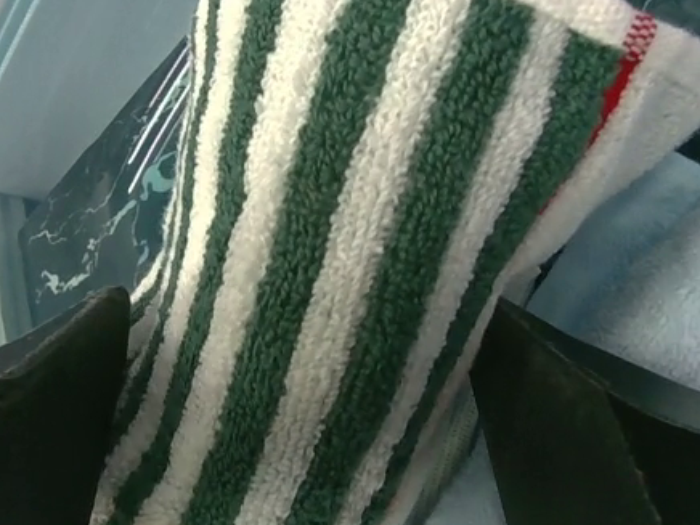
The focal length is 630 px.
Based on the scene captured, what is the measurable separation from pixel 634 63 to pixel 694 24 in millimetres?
94

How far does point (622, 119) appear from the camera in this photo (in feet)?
0.346

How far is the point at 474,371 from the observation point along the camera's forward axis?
0.142m

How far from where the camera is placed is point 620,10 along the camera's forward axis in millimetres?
98

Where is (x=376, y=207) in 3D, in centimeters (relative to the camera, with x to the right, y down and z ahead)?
(0.4, -0.9, 10.5)

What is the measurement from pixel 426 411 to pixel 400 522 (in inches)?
1.07

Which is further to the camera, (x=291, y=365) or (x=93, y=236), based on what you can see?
(x=93, y=236)

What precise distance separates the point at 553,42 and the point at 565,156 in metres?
0.019

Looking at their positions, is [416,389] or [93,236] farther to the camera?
[93,236]

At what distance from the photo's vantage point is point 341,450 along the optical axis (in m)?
0.121

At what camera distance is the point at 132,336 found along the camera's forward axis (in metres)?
0.144

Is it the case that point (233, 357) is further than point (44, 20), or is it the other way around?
point (44, 20)

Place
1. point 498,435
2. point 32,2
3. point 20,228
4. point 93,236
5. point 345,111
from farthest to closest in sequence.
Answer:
point 20,228 → point 93,236 → point 32,2 → point 498,435 → point 345,111

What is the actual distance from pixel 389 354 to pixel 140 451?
5.5cm

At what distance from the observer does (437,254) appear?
0.109 meters

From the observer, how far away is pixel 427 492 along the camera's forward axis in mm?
135

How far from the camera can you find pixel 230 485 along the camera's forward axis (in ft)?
0.398

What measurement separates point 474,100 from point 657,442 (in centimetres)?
5.4

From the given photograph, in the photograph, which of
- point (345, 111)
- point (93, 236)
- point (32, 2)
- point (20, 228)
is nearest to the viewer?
point (345, 111)

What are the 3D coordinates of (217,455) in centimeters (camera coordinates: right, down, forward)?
(-2.5, 3.7, 12.1)

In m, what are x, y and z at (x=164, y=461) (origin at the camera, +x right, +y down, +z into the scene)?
(-0.037, 0.039, 0.124)

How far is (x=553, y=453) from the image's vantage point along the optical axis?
0.103 meters

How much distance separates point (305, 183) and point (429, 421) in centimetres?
5.3
